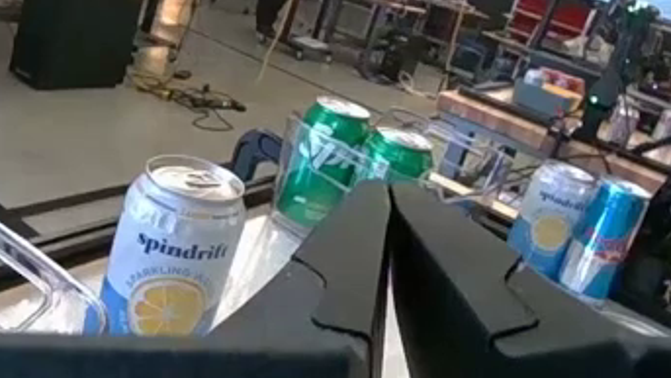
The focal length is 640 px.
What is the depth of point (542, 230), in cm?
66.8
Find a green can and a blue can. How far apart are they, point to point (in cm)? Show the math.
Green can: at (327, 141), depth ≈ 58.6 cm
Blue can: at (601, 241), depth ≈ 63.1 cm
Gap in the image plane ≈ 29.2 cm
Depth gap = 63.1 - 58.6 = 4.5 cm
Total distance = sqrt(gap in the image plane^2 + depth gap^2) = sqrt(29.2^2 + 4.5^2) = 29.5 cm
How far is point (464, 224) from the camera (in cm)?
8.6
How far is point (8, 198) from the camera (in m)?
2.285
